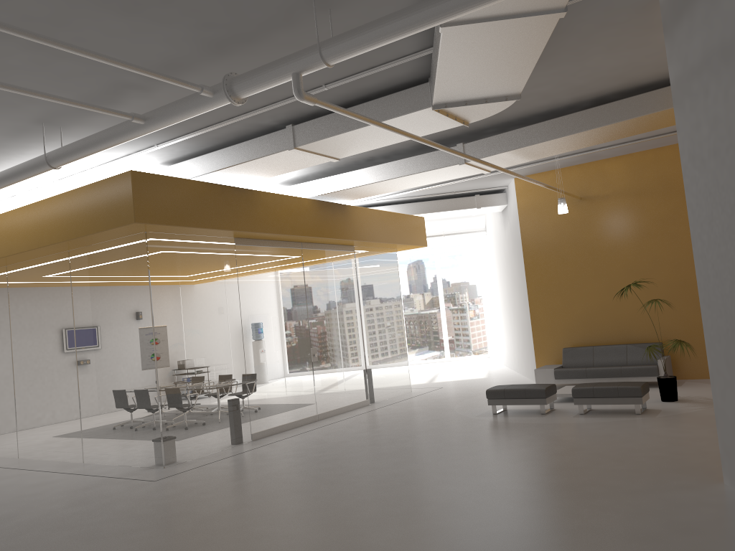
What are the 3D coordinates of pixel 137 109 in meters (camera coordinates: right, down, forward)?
(-2.73, -1.97, 7.55)

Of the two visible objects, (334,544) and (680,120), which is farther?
(680,120)

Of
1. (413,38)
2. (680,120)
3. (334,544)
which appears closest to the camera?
(334,544)

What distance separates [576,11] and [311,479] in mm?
5661

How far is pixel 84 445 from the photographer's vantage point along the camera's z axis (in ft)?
31.9

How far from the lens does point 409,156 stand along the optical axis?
36.6 feet

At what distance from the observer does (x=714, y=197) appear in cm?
529

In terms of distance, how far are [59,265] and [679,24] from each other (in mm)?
9080

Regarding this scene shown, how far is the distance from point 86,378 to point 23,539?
12.6 feet

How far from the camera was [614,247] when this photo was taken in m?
12.8

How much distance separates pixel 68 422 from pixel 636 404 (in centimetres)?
858

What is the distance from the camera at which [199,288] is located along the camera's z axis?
9.61 metres

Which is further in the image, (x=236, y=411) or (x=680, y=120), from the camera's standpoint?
(x=236, y=411)

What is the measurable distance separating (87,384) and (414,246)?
7.58 m

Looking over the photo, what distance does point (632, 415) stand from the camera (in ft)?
30.0

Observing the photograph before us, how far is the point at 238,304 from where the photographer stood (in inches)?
404

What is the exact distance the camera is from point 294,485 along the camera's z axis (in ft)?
23.3

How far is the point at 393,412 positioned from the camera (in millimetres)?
11715

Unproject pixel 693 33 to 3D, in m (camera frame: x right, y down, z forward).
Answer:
(2.74, -2.04, 5.37)

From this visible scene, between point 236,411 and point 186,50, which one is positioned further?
point 236,411

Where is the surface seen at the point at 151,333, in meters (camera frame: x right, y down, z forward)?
(-3.00, 0.80, 8.84)

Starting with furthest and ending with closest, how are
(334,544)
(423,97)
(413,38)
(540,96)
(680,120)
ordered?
(540,96) > (423,97) > (413,38) > (680,120) > (334,544)

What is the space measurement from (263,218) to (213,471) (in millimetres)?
4015
